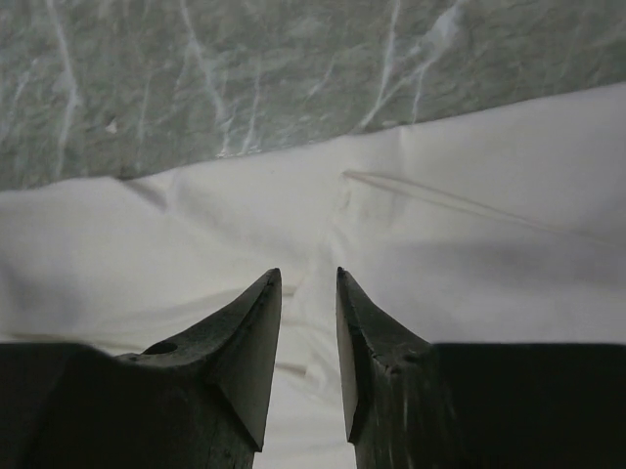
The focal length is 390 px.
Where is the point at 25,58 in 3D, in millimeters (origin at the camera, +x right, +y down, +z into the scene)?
(-228, -135, 295)

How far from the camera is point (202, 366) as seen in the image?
0.061m

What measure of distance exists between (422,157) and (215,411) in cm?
18.1

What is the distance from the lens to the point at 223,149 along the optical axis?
0.252 meters

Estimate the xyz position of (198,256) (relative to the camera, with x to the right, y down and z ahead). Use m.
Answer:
(-0.087, 0.017, 0.273)

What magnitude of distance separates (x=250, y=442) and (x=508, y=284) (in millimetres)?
169

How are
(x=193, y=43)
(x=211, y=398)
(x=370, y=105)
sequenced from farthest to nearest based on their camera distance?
(x=193, y=43) → (x=370, y=105) → (x=211, y=398)

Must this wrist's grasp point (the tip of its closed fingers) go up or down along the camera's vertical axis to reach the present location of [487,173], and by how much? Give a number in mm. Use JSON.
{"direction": "up", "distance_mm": 50}

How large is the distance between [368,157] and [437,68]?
5.9cm

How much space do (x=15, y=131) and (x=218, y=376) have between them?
357 mm

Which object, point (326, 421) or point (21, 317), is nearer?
point (326, 421)

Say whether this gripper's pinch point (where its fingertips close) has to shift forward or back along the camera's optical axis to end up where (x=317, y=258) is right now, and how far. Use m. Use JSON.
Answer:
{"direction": "forward", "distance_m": 0.094}

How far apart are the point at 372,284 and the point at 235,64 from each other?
16.1 centimetres

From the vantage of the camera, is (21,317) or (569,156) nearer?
(569,156)

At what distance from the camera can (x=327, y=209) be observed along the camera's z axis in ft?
0.773

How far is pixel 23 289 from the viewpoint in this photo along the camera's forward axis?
343 millimetres

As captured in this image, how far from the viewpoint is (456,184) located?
20.9 centimetres

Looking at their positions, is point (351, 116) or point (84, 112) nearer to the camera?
point (351, 116)

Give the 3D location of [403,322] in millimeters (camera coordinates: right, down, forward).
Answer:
(50, 55, 232)

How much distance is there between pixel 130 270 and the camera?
0.297 meters

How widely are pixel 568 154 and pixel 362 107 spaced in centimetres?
10.9

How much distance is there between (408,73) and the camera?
8.16 inches

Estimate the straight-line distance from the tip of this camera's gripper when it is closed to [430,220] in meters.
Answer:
0.098

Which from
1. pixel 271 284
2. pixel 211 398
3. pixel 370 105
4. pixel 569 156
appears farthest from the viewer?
pixel 370 105

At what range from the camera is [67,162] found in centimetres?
30.0

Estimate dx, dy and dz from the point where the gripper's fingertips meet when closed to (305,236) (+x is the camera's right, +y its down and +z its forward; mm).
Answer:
(-4, -16, 94)

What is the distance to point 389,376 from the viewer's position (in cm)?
4.4
